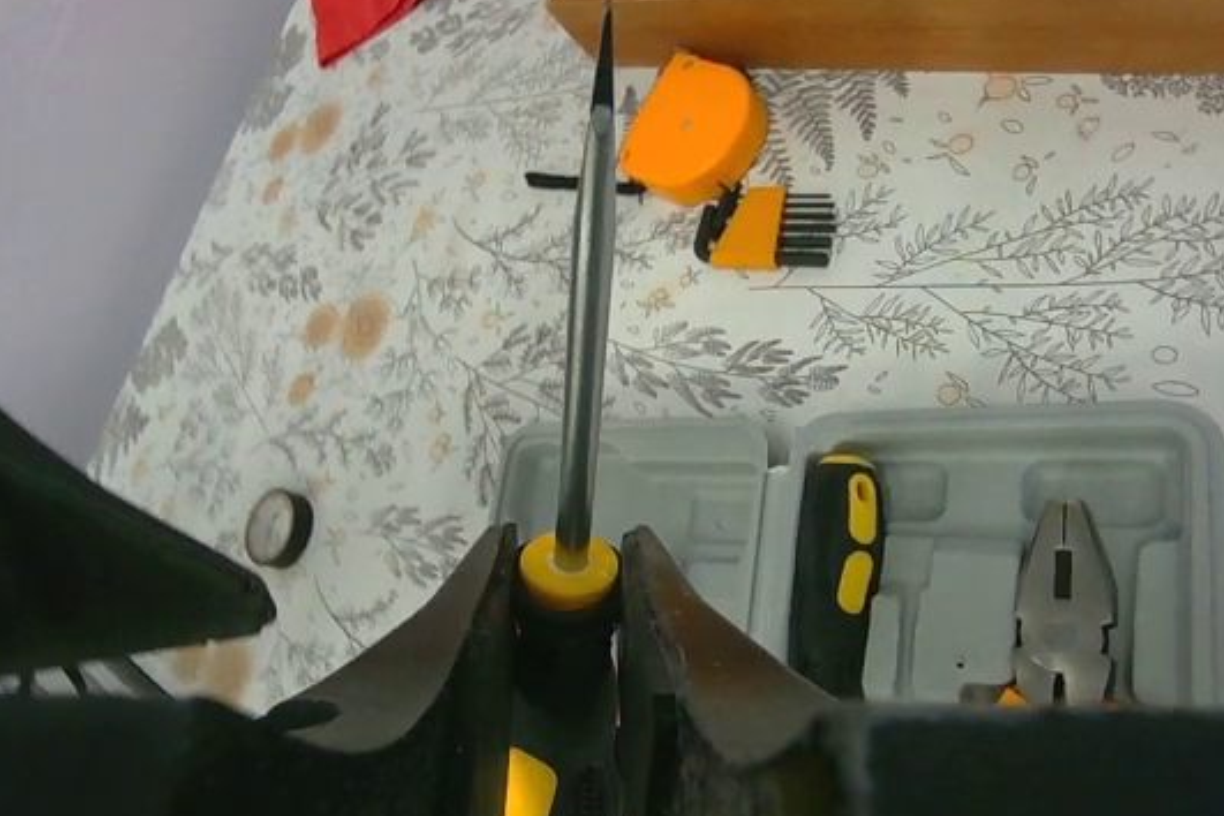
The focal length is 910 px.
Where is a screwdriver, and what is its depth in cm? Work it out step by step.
Location: (844, 524)
Edges: (793, 570), (878, 578)
Size in pixels = sqrt((878 - 793)**2 + (578 - 570)**2) = 85 px
True size ~ 2.6 cm
Distance = focal length * true size / size in pixels = 910 * 2.6 / 85 = 27.8 cm
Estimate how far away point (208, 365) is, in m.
0.585
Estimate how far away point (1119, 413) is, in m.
0.246
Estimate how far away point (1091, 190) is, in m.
0.292
